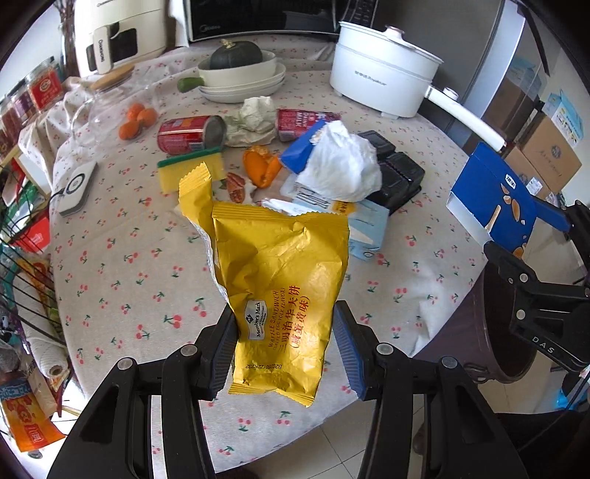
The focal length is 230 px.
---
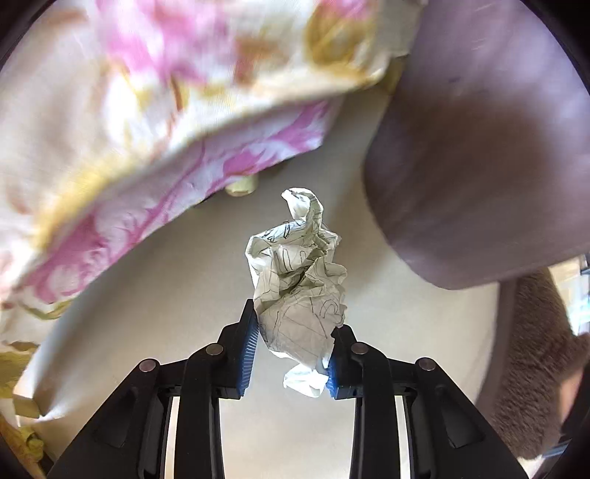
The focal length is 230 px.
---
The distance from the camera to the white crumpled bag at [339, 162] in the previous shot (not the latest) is 18.2 cm.
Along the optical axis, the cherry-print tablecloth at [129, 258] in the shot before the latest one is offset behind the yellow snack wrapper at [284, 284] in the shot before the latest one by 10.5 cm.
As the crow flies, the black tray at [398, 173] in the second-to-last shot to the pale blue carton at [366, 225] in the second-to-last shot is 10.3 cm.
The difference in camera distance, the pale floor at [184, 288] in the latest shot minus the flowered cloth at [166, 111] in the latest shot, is 11.2 cm.
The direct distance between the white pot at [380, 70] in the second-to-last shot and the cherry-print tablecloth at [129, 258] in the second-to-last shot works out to 50.3 cm.
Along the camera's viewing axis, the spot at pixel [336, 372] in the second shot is 6.7 cm out.
